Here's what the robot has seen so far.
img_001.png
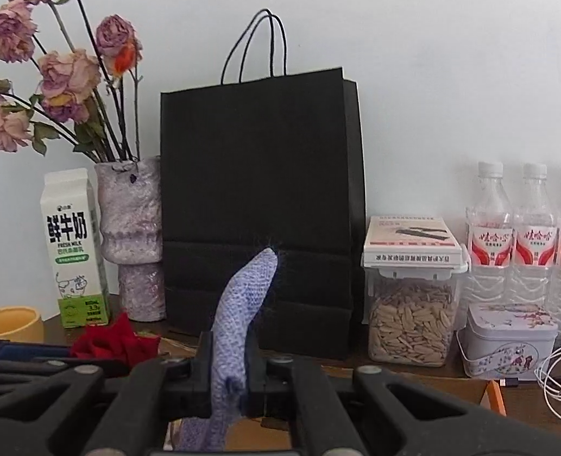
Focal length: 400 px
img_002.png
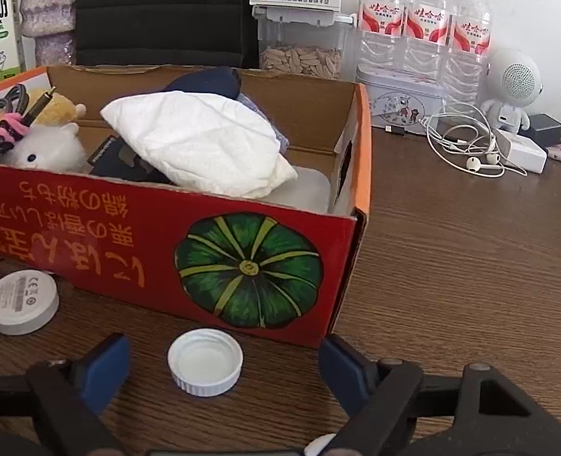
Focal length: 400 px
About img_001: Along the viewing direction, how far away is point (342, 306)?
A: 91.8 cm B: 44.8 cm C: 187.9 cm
B
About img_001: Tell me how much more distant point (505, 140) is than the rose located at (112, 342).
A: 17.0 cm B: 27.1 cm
B
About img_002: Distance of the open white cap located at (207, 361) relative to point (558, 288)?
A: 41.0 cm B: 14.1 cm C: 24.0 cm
C
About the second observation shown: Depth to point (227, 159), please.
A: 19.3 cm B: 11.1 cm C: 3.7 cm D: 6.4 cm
A
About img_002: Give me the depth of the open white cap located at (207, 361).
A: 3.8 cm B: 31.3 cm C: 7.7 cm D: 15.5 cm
D
